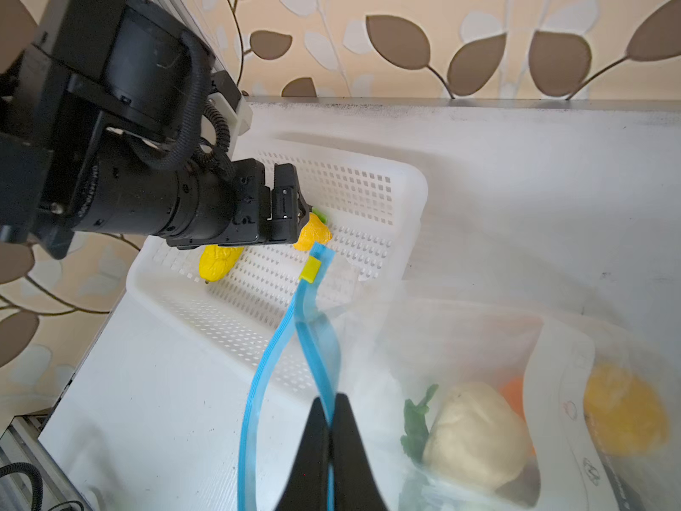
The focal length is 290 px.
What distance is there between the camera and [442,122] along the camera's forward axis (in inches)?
18.20

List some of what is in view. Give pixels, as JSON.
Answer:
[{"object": "gaping blue zipper", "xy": [268, 356]}, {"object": "clear bag", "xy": [463, 337]}, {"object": "green leaf", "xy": [414, 424]}, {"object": "pale vegetable", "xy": [478, 437]}]

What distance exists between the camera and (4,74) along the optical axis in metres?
0.14

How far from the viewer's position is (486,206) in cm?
38.7

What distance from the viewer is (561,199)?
363 millimetres

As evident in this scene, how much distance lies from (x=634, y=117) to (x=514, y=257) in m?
0.24

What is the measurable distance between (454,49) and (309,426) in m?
0.52

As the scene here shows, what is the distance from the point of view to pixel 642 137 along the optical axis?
36.4 centimetres

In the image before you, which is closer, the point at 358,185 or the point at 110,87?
the point at 110,87

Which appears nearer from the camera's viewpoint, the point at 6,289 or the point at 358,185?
the point at 358,185

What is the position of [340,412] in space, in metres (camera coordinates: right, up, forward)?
(0.000, -0.042, 0.084)

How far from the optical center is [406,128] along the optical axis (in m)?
0.48

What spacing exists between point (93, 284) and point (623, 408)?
77.5 centimetres

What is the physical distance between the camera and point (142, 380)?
1.443ft

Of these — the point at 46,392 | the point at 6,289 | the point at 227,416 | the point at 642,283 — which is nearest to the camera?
the point at 642,283

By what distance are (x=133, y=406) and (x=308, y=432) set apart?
49.3 centimetres

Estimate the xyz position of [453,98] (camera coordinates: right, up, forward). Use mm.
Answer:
(194, 254, 495)

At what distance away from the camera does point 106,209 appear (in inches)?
5.86
